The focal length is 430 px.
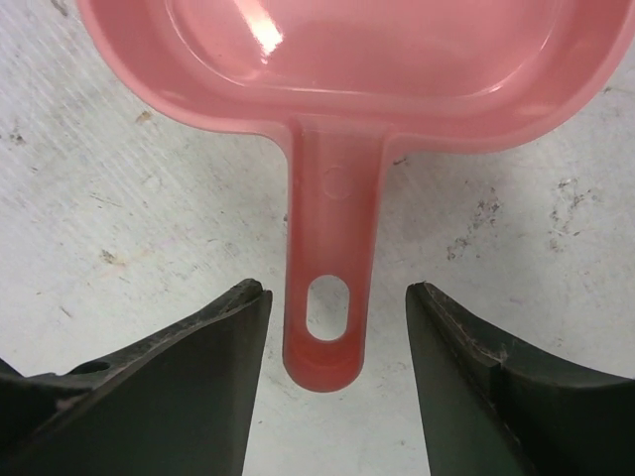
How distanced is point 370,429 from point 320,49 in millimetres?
180

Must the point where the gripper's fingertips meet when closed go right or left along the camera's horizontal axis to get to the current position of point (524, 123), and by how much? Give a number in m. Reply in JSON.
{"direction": "right", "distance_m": 0.048}

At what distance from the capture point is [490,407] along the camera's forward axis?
6.6cm

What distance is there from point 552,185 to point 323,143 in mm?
87

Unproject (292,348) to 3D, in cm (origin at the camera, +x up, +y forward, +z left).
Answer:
(-3.5, 13.6, 0.8)

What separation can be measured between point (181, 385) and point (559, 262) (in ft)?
0.47

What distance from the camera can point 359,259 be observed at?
0.419 ft

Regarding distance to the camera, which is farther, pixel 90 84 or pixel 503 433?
pixel 90 84

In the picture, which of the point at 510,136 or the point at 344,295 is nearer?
the point at 510,136

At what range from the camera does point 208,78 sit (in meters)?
0.14

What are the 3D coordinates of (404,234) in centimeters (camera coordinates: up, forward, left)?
(0.1, 16.3, -3.3)

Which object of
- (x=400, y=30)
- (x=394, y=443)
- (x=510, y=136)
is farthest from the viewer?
(x=394, y=443)

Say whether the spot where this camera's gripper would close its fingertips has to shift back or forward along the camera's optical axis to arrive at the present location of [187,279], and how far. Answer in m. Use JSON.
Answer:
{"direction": "forward", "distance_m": 0.037}

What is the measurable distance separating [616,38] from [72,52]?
16.2cm

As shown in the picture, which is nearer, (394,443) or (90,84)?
(90,84)

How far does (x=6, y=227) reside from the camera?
0.19 meters

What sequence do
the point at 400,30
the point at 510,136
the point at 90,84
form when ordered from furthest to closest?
the point at 90,84 → the point at 400,30 → the point at 510,136

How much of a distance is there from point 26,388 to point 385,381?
0.18m

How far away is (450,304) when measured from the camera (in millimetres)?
112

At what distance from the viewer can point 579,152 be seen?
13.9 cm

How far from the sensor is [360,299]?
134 mm

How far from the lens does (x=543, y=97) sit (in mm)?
116

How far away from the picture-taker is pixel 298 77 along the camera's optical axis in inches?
5.47

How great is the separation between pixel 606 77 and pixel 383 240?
88 millimetres

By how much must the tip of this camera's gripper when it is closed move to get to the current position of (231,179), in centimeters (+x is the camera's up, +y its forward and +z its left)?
(3.9, 1.2, 3.8)

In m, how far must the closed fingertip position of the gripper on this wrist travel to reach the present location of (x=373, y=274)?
0.03

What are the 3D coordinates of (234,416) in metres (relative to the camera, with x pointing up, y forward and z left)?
(-0.045, 0.110, 0.021)
